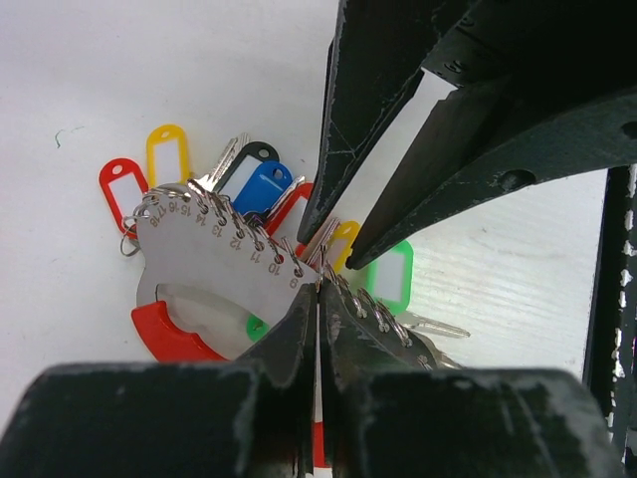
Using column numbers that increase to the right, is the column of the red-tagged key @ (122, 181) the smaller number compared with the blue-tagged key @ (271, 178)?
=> yes
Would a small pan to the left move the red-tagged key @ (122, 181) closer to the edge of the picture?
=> no
